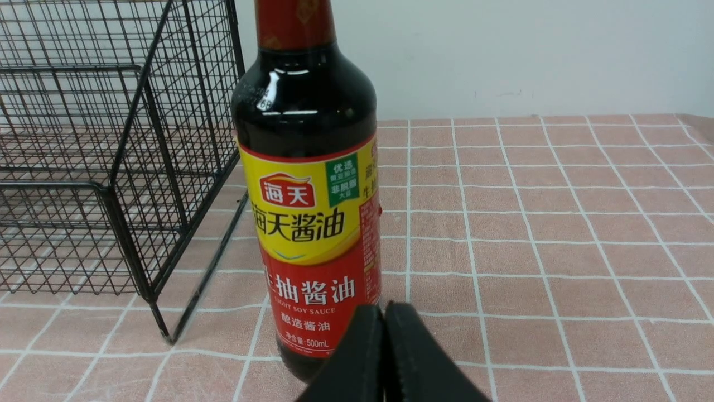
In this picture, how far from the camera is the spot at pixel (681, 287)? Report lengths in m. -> 0.386 metres
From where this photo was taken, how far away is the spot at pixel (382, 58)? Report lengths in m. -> 0.602 metres
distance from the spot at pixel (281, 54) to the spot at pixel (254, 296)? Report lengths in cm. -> 24.1 centimetres
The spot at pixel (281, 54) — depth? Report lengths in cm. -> 20.9 centimetres
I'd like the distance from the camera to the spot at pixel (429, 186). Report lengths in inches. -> 20.3 inches
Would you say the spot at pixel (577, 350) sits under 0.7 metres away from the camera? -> yes
